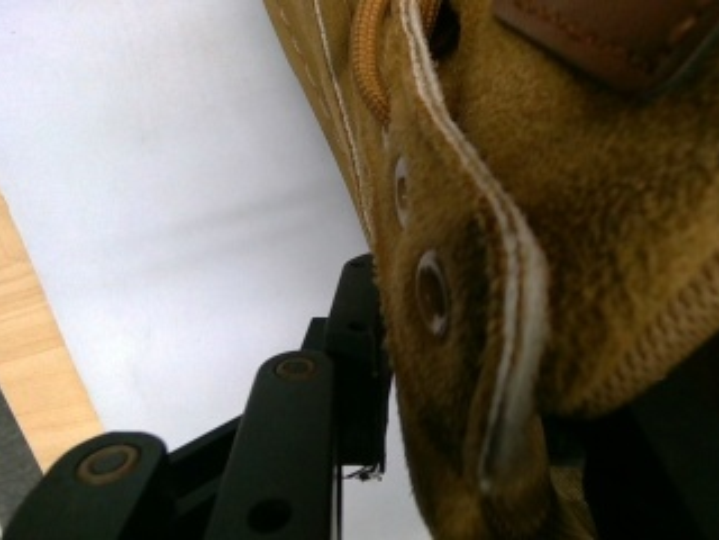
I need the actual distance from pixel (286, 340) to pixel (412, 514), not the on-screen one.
approx. 102 millimetres

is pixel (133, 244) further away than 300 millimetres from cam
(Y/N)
N

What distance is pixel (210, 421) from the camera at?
approx. 211 millimetres

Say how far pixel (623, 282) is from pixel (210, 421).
approx. 195 millimetres

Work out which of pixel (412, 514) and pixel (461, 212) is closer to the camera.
pixel (461, 212)

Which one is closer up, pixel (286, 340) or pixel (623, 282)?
pixel (623, 282)

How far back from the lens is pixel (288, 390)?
approx. 71 millimetres

